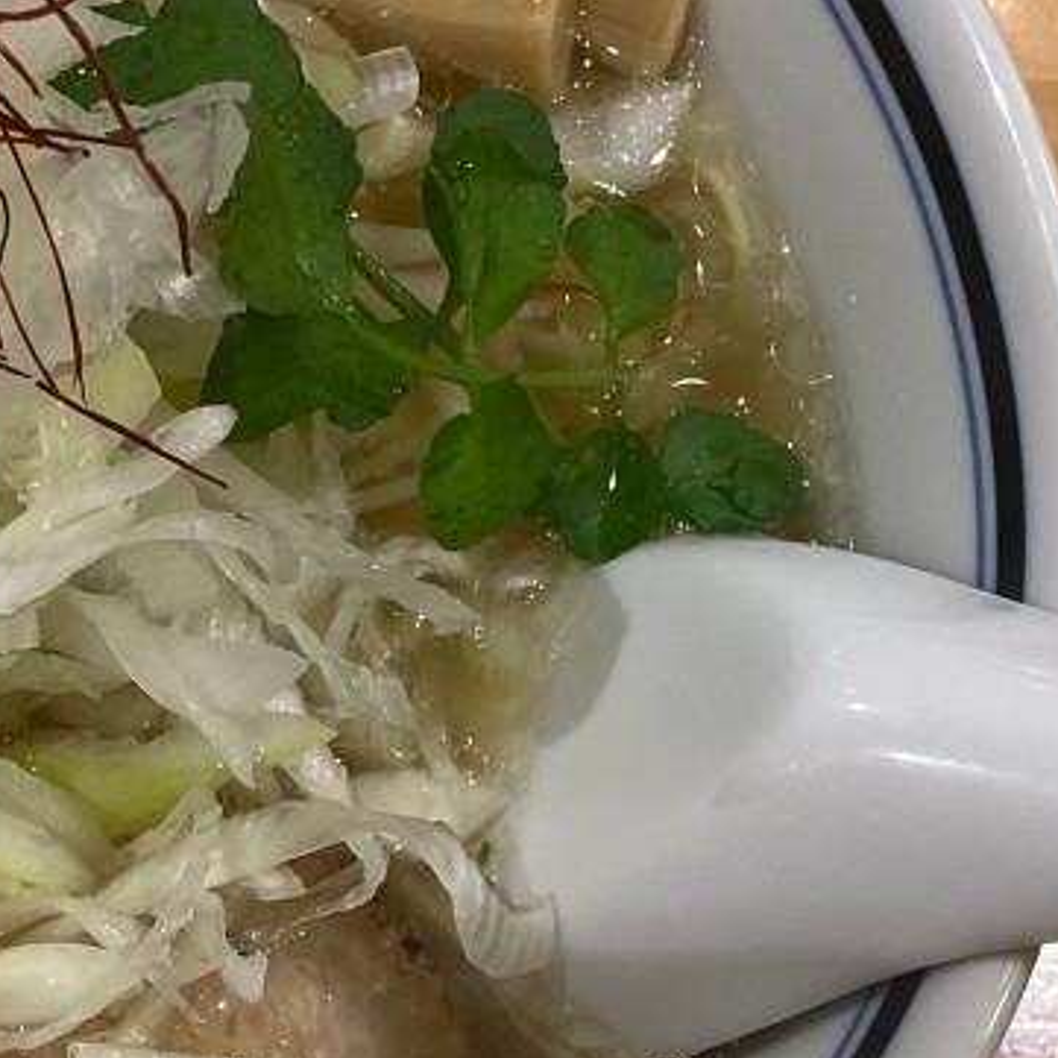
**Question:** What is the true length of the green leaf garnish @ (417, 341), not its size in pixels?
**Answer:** 6.4 cm

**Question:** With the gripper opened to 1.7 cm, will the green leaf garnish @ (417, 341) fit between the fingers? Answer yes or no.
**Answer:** No

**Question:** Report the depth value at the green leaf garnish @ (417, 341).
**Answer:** 25.5 cm

